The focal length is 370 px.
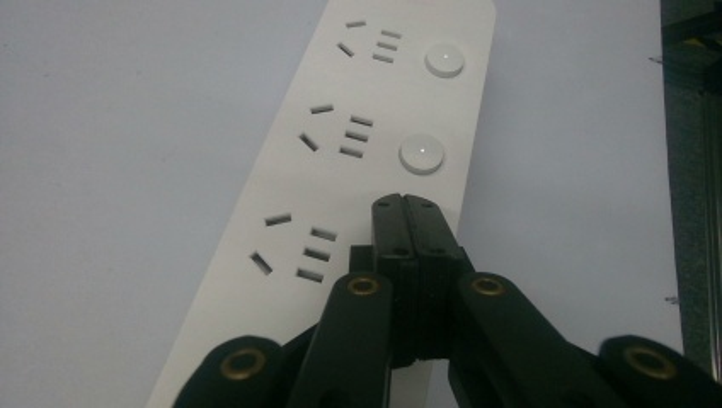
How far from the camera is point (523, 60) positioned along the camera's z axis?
18.1cm

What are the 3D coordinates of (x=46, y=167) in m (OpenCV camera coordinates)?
(-0.123, -0.014, 0.144)

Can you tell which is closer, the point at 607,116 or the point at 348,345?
the point at 348,345

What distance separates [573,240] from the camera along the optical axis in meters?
0.146

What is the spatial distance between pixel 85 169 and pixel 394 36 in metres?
0.131

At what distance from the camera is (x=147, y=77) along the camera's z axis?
16.4cm

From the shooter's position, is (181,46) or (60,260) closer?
(60,260)

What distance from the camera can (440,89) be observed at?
13.3 centimetres

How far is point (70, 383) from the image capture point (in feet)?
0.382

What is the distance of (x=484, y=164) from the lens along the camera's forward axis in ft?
0.514

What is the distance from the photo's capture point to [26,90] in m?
0.157

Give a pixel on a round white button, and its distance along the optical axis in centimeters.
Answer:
[423, 155], 11.9 centimeters

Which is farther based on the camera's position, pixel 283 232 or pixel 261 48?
pixel 261 48

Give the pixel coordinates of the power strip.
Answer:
(341, 170)

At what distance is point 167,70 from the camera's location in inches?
6.53

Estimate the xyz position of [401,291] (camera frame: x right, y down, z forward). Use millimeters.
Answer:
(8, 17, 73)

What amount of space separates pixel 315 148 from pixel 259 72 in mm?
71

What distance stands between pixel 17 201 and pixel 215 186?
72 mm

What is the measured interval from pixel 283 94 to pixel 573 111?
5.25 inches
